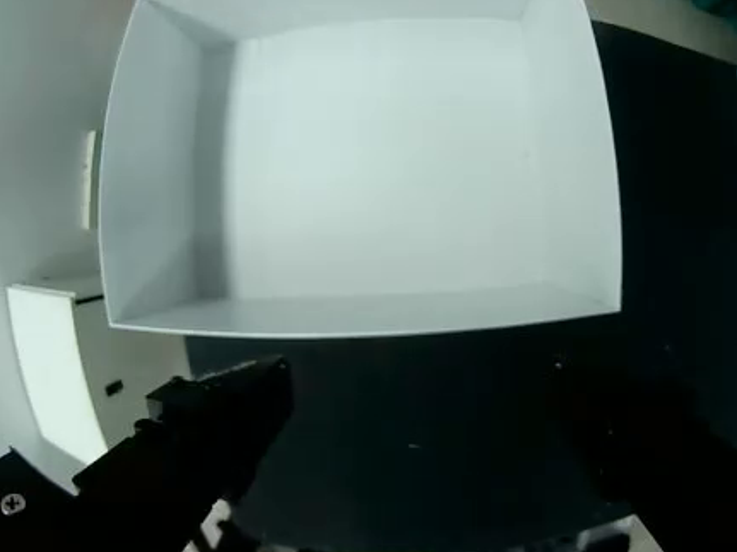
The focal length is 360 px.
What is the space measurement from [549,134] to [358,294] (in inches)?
9.29

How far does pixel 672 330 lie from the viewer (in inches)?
12.34

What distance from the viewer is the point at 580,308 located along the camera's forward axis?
0.697ft

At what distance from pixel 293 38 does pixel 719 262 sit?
1.918ft

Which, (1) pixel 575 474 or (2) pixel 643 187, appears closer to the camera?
(2) pixel 643 187

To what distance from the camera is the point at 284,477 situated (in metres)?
0.39

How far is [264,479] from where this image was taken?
399mm

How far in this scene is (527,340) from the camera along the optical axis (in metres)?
0.34

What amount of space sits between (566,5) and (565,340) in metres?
0.32

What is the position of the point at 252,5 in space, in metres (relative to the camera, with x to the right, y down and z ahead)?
(-0.126, -0.256, 0.268)

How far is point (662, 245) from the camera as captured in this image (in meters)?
0.30

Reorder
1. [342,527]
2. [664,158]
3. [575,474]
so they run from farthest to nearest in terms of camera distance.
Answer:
[342,527] → [575,474] → [664,158]

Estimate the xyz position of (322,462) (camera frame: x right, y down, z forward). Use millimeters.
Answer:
(-60, 218, 383)

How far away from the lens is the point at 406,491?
375mm

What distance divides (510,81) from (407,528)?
54.2 cm

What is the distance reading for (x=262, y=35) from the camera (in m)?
0.33

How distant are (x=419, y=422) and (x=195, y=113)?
41.9cm

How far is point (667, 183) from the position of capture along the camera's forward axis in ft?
0.97

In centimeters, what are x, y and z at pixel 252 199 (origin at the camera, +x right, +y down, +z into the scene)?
(-12.2, -7.6, 35.4)

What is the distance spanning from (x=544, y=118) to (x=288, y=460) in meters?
0.46

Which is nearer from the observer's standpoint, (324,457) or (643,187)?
(643,187)

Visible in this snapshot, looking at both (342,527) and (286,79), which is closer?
(286,79)

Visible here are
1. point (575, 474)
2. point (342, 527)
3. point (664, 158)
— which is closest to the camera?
point (664, 158)
